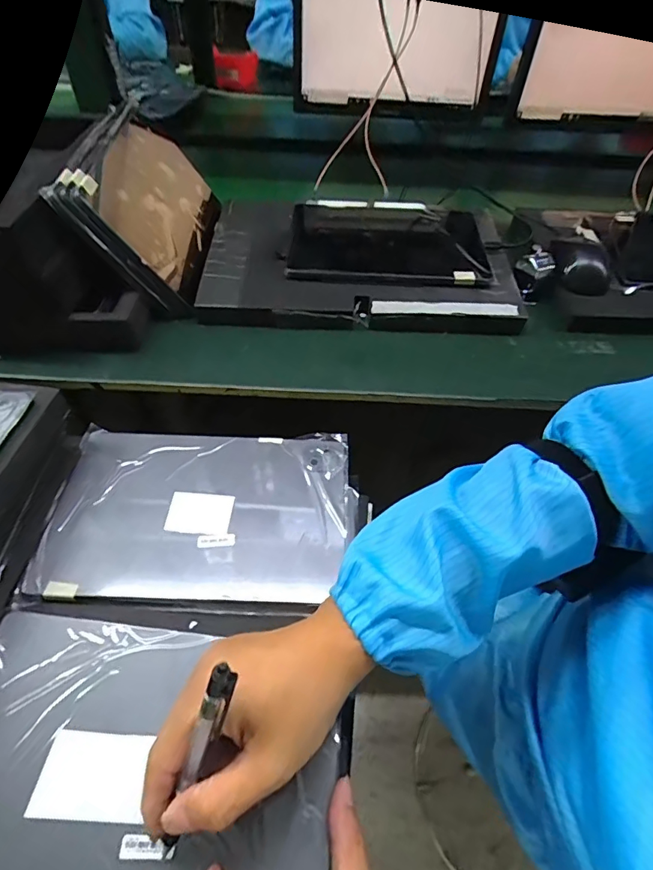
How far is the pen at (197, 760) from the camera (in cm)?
24.6
